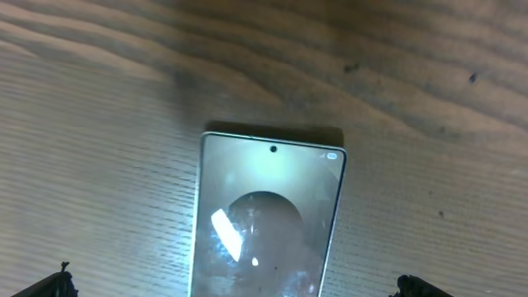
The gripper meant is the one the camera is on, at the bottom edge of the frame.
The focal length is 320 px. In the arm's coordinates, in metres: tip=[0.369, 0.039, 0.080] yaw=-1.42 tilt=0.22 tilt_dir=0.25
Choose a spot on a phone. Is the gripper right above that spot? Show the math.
Phone: at (269, 179)
Where the gripper would land: (246, 204)
Gap right in the picture ≈ 0.012 m
Gap up in the picture ≈ 0.014 m
Picture right, in the arm's axes = (cos(yaw), sin(yaw)) = (cos(-1.42), sin(-1.42)) = (0.150, -0.989)
Picture up, in the arm's axes = (-sin(yaw), cos(yaw)) = (0.989, 0.150)
Move = gap right × picture right + gap up × picture up = 0.012 × (0.150, -0.989) + 0.014 × (0.989, 0.150) = (0.016, -0.010) m
Target = tip + move = (0.369, 0.039) + (0.016, -0.010) = (0.385, 0.029) m
Distance to move = √(0.016² + (-0.010)²) = 0.019 m
Lined up (within 0.02 m)? 0.019 < 0.02, so yes
